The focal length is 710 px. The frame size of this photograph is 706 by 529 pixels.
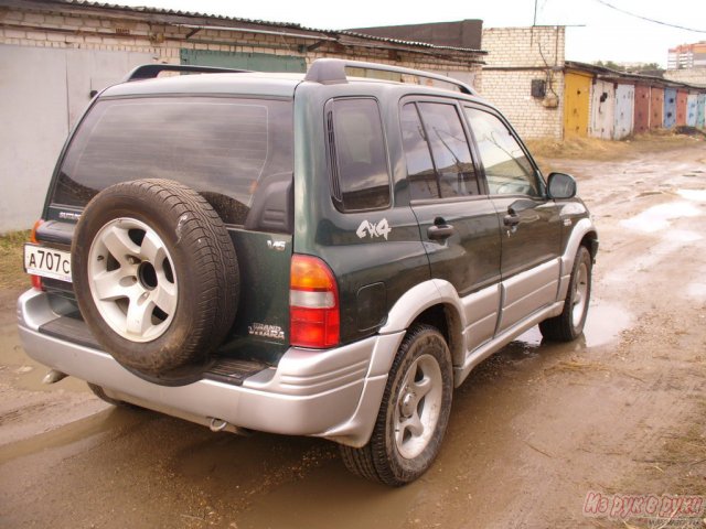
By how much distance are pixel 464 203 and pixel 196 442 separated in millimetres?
1912

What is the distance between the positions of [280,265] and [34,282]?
1.49m

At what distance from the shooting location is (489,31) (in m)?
28.7

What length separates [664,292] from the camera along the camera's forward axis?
7086 millimetres

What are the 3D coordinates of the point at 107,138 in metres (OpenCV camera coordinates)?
(-1.18, -0.61, 3.42)

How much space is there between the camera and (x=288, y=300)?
111 inches

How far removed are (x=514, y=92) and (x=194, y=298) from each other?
27.4 m

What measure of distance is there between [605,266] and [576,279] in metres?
3.14

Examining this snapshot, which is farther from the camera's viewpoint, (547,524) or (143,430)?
(143,430)

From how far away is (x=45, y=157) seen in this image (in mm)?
9688

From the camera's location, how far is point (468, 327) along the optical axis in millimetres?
3740

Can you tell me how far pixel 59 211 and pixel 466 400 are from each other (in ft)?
8.56

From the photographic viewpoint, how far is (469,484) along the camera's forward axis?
3.42 m

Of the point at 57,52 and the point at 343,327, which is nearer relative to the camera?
the point at 343,327

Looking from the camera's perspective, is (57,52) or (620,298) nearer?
(620,298)

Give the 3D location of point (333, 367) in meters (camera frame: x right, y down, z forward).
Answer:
(-0.08, 0.41, 2.80)

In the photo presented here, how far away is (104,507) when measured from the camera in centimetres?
317

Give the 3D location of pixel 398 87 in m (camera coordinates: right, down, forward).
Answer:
(0.22, -0.87, 3.49)

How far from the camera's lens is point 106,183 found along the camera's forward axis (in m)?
3.35

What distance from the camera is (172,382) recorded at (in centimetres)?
290

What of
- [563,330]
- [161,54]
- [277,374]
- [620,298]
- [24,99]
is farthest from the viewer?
[161,54]

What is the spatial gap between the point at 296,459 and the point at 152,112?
1.85 meters

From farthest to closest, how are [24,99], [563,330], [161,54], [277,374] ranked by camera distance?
[161,54] > [24,99] > [563,330] > [277,374]
